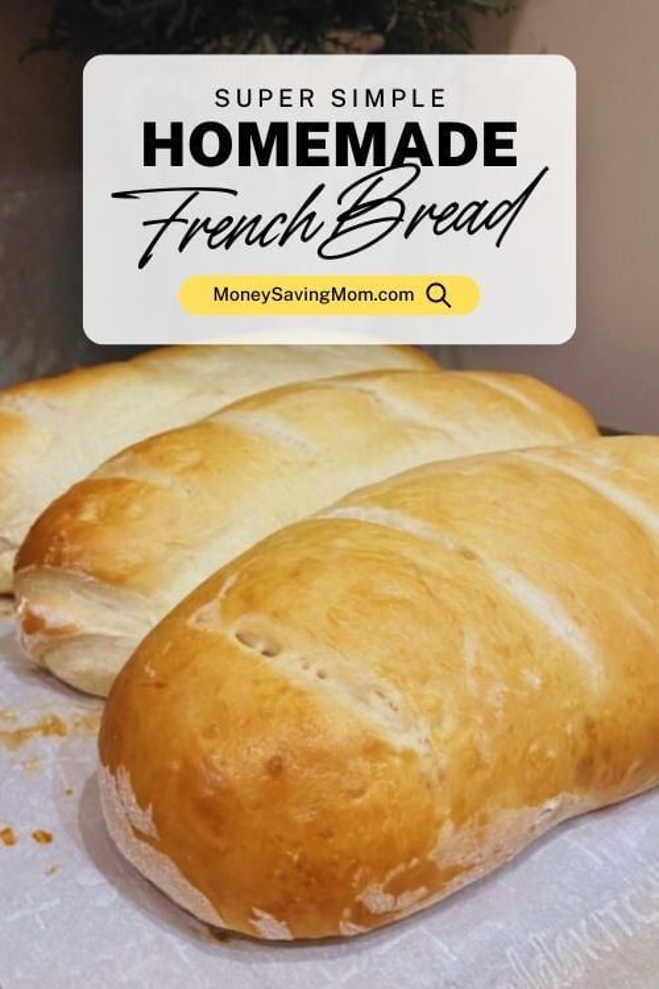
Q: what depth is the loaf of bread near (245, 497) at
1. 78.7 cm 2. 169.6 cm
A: 1
